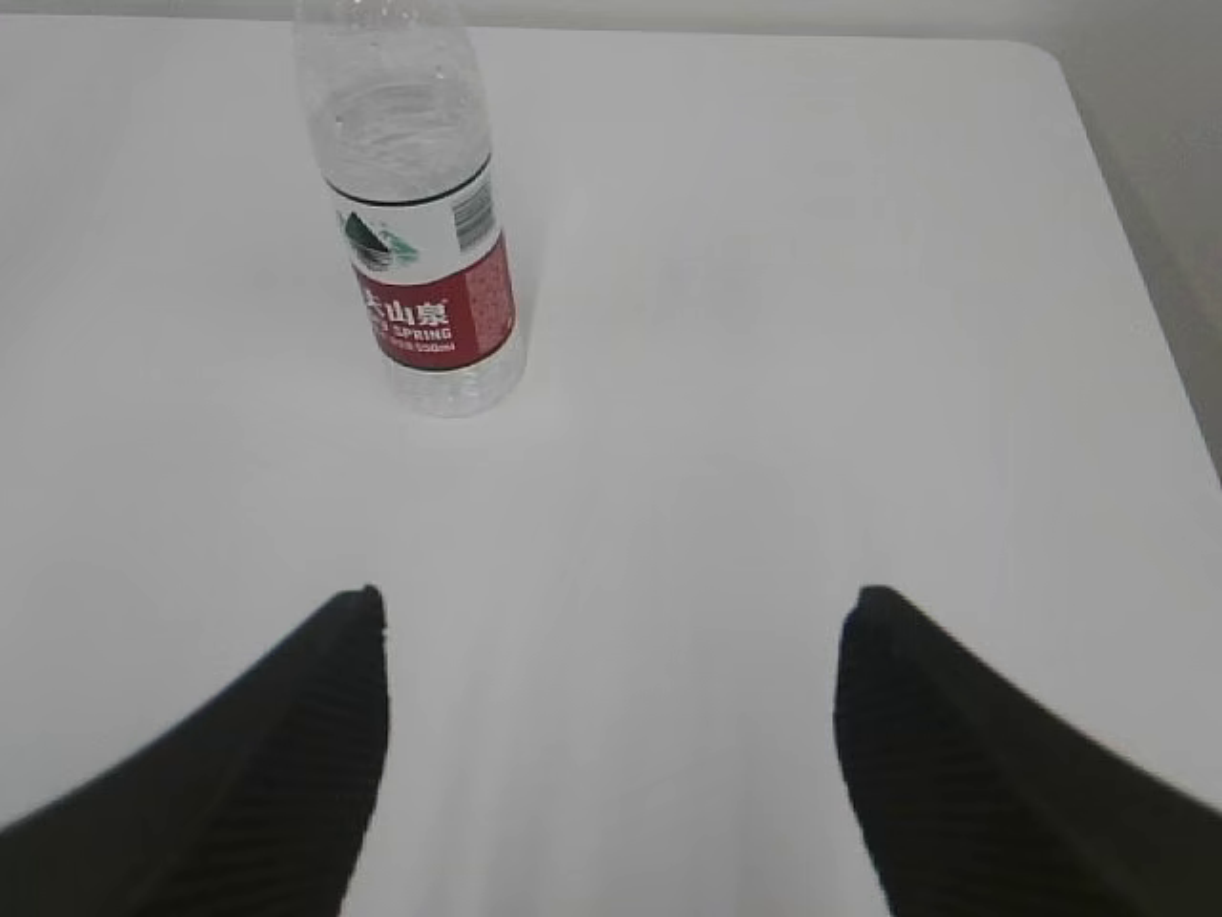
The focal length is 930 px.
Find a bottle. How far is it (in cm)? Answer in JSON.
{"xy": [388, 71], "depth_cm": 30.5}
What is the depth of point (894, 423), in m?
0.418
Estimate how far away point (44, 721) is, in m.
0.338
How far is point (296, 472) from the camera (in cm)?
40.5
